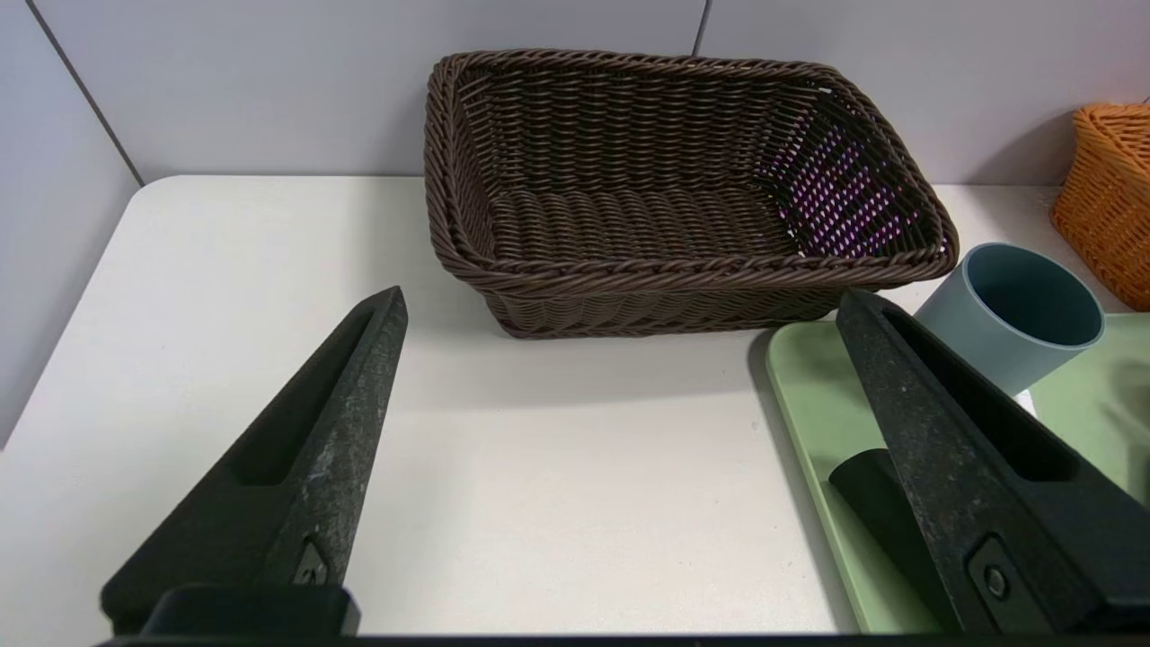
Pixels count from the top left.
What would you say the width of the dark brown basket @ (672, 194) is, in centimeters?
19.0 centimeters
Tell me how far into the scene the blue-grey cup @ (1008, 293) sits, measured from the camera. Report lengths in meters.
0.331 meters
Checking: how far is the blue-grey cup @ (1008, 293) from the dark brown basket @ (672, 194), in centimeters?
22.9 centimeters
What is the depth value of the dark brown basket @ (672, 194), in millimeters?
457 millimeters
